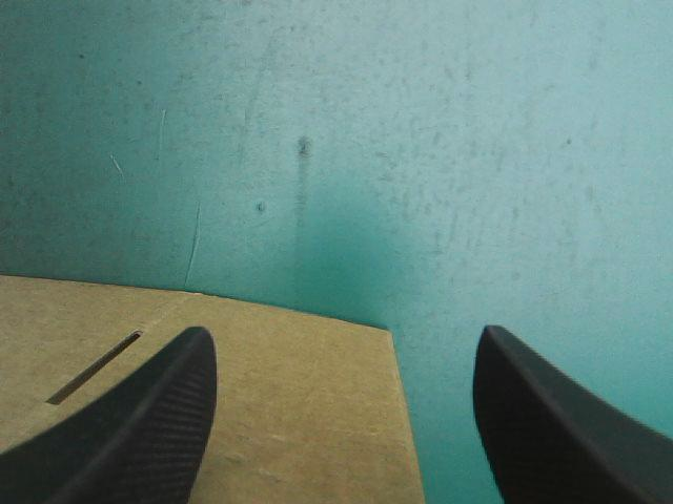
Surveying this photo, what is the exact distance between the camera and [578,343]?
268 mm

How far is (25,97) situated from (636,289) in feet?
1.06

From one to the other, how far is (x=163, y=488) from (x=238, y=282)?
0.18 m

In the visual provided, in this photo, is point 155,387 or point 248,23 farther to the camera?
point 248,23

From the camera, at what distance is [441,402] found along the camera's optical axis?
270 millimetres

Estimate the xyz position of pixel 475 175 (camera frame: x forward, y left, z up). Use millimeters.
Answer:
(264, -71, 26)

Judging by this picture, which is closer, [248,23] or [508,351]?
[508,351]

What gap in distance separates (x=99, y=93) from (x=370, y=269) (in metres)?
0.16

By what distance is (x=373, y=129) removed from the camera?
0.861ft

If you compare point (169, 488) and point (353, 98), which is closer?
point (169, 488)

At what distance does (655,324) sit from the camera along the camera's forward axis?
0.27 m

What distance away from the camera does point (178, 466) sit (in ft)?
0.32

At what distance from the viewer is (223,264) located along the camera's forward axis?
0.875 ft

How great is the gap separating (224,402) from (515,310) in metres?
0.16

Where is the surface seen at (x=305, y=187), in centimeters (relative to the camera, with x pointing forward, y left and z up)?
(26.4, 1.5, 2.1)

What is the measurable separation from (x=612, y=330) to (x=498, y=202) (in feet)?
0.29

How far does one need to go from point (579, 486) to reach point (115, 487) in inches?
2.53

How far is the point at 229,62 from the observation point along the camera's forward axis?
26.1 centimetres

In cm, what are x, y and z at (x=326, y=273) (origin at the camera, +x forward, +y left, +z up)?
(26.7, 0.4, -2.4)

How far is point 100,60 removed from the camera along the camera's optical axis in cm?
26.2

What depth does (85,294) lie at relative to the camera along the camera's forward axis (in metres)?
0.25
